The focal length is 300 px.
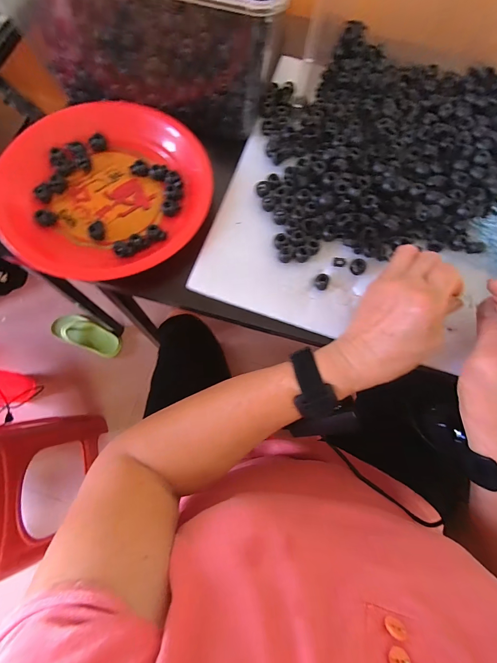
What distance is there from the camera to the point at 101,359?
1003 mm

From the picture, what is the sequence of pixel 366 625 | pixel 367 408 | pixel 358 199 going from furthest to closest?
pixel 367 408 → pixel 358 199 → pixel 366 625

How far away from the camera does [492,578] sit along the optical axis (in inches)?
9.24

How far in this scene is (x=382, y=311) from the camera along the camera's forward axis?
0.264 meters

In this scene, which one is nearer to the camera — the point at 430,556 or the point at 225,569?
the point at 225,569

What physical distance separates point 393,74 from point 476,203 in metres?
0.210

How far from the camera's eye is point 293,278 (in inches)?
13.00

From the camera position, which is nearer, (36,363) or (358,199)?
(358,199)

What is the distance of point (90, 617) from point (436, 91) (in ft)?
1.987

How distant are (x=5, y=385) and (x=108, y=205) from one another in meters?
0.764

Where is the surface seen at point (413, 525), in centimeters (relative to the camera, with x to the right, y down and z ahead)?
(14.7, 17.3, 26.9)

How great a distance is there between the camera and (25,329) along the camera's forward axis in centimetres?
109.6

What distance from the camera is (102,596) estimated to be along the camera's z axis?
161mm

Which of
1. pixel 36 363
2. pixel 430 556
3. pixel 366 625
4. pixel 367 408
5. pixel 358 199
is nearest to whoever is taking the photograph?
pixel 366 625

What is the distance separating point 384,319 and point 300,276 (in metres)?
0.105

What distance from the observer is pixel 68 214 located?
0.338m

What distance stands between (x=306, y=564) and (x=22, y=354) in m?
1.253

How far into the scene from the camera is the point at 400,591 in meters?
0.196

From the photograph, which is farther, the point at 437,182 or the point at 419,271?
the point at 437,182

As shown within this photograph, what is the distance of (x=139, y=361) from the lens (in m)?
1.048

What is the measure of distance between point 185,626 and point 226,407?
142 millimetres

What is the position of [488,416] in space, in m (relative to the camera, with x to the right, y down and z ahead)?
(0.207, 0.074, 0.262)

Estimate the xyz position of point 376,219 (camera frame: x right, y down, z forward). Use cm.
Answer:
(14.0, -12.3, 33.1)
